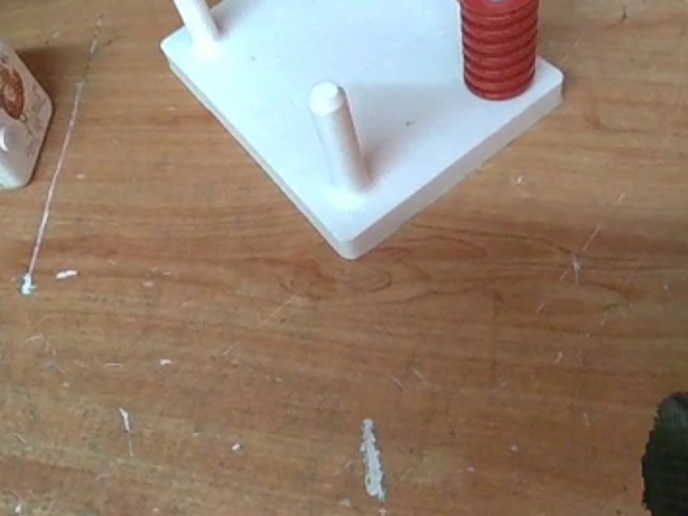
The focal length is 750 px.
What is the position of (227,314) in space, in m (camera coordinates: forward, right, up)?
(0.306, -0.048, -0.022)

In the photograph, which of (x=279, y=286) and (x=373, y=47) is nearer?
(x=279, y=286)

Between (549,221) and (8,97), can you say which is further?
(8,97)

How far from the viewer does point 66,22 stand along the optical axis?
41.4cm

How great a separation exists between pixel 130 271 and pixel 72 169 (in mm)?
73

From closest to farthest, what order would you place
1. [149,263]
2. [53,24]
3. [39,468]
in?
[39,468], [149,263], [53,24]

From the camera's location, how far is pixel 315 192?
30.9cm

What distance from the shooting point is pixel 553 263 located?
293 millimetres

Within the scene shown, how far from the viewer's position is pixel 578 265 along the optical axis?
291 millimetres

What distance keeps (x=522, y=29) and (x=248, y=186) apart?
135mm

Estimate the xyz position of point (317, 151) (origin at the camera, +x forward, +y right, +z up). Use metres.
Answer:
(0.318, -0.011, 0.046)

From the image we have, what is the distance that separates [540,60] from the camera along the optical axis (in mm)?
319

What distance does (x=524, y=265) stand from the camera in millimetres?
295

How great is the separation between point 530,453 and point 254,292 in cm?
12.0

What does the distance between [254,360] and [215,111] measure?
12.3 cm

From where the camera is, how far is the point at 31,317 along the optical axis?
321mm

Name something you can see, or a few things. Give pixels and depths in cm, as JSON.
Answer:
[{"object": "wooden table", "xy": [256, 352], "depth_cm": 29.6}, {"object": "peg board", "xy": [362, 82], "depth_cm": 33.3}]

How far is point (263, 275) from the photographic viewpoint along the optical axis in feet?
1.025
